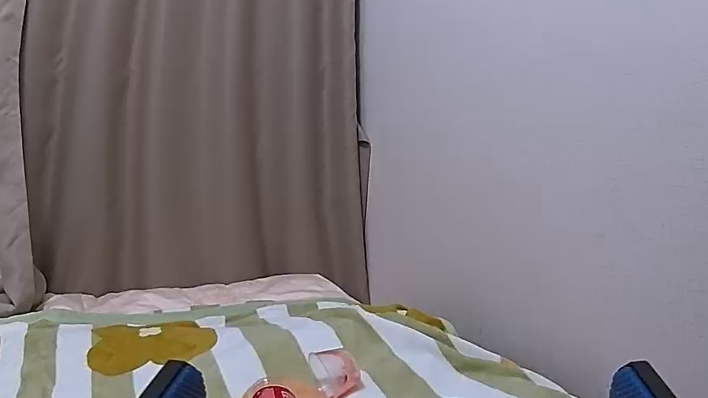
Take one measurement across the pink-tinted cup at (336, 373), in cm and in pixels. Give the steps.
Physical size ≈ 6.9 cm
Edge pixels: (328, 351), (346, 397)
Size in the image = √((346 - 328)² + (397 - 351)²) = 49 px
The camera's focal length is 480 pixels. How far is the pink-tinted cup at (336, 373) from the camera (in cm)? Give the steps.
Depth = focal length × physical size / size in the image = 480 × 6.9 / 49 = 67.6 cm
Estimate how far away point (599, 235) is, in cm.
74.2
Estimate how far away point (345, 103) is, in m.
1.351
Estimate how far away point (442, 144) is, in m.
1.075
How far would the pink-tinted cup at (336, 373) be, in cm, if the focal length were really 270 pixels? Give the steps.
Depth = focal length × physical size / size in the image = 270 × 6.9 / 49 = 38.0 cm
